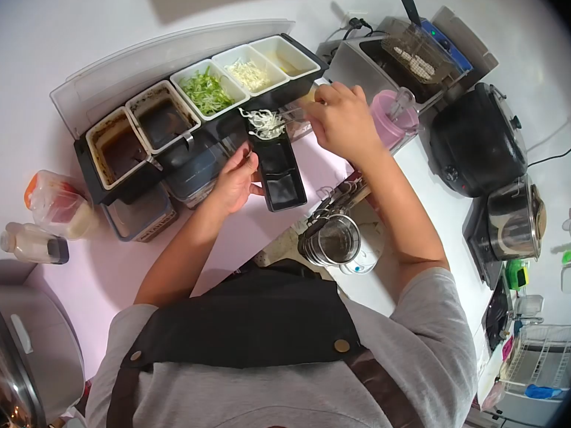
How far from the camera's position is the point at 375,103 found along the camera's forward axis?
407mm

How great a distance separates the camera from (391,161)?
0.903 feet

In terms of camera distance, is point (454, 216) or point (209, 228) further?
point (454, 216)

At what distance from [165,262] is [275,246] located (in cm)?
105.2

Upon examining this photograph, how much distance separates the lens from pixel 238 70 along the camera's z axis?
37.7 centimetres

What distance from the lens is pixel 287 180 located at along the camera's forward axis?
15.02 inches

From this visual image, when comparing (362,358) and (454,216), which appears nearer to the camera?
(362,358)

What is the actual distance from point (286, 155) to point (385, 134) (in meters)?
0.239

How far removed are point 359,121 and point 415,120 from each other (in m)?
0.299

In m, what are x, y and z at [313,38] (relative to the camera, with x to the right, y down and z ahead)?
(0.097, -0.515, 0.519)

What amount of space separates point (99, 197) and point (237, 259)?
0.301 meters

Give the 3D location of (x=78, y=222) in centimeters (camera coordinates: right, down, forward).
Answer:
(-39.8, 1.6, 30.4)

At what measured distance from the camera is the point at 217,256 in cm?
45.8

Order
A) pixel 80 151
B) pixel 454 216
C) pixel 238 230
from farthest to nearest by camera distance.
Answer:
pixel 454 216 → pixel 238 230 → pixel 80 151

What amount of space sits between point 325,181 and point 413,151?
353 mm

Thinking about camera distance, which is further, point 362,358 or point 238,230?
point 238,230

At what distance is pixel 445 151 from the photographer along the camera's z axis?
1.781ft

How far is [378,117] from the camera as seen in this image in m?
0.417

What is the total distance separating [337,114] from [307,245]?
0.441 m

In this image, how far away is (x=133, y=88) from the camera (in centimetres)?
27.2

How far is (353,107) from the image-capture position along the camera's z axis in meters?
0.259

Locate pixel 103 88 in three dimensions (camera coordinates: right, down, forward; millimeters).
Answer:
(-276, -198, 226)

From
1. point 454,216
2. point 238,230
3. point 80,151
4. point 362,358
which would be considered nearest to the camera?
point 362,358
